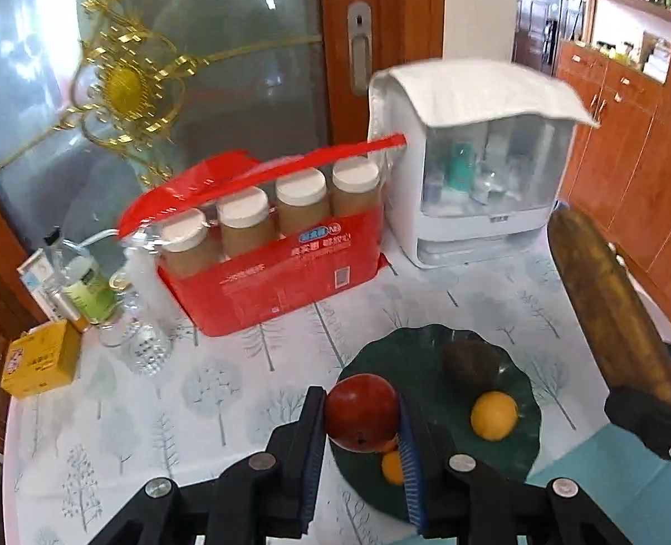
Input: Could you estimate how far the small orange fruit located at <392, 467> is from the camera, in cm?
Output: 29.4 cm.
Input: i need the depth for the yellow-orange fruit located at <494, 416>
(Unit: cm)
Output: 30.2 cm.
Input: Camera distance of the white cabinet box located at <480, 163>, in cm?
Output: 41.3 cm.
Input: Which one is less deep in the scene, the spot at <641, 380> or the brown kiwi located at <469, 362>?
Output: The spot at <641, 380>.
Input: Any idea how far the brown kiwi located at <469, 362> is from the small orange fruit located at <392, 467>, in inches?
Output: 5.5 in.
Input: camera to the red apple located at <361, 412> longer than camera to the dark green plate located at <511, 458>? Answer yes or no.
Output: No.
